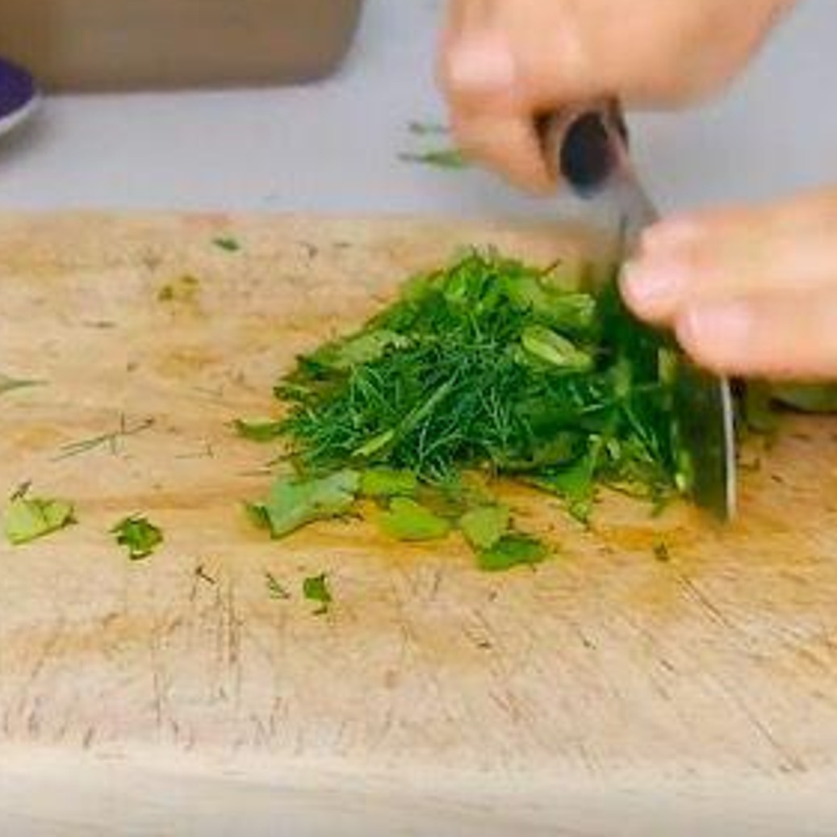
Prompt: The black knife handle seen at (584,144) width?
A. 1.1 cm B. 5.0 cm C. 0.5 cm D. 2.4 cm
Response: D. 2.4 cm

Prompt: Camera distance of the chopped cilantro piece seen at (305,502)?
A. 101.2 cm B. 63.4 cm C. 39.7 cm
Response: A. 101.2 cm

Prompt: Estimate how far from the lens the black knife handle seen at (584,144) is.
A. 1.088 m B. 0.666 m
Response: A. 1.088 m

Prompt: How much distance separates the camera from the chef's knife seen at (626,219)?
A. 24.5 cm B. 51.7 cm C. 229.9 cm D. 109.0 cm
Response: D. 109.0 cm

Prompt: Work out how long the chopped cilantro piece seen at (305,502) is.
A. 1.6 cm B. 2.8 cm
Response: B. 2.8 cm

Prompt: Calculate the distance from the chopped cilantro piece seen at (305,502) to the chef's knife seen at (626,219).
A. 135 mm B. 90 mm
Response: A. 135 mm

